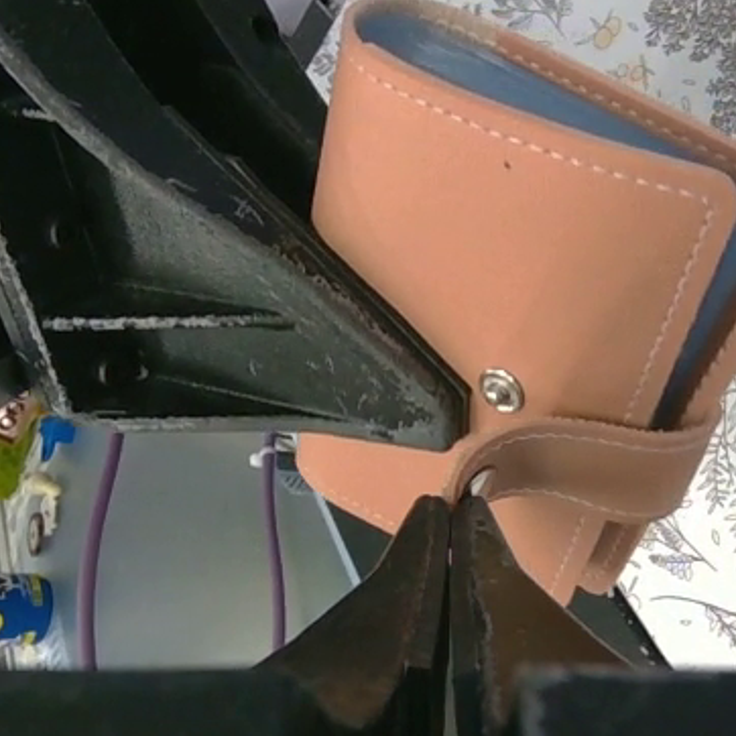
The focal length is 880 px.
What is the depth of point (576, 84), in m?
0.135
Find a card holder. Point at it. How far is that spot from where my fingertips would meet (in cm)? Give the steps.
Where the fingertips would meet: at (450, 513), depth ≈ 14.9 cm
Card holder: at (582, 236), depth ≈ 12.5 cm
Forward = object depth − fingertip depth = 12.5 − 14.9 = -2.4 cm
Right of the fingertips ≈ 1.9 cm
Down from the fingertips ≈ -4.2 cm
Distance = √(forward² + right² + down²) = √((-2.4)² + 1.9² + (-4.2)²) = 5.2 cm
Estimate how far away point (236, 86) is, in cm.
16.8
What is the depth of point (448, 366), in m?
0.156
